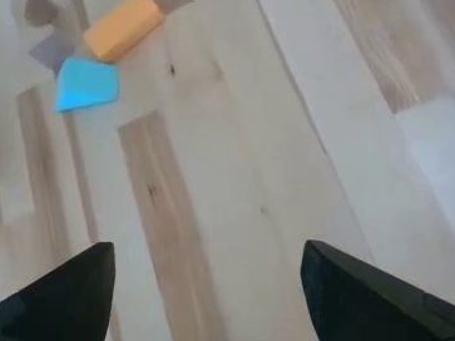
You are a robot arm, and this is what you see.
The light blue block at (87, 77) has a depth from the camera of 31.7 cm.
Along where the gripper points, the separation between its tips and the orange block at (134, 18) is 24.7 cm.
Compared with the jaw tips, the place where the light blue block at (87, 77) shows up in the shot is higher.
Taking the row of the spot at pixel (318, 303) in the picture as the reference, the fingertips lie above it.
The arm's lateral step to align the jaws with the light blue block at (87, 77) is 7.7 cm left.
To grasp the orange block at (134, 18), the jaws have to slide left.
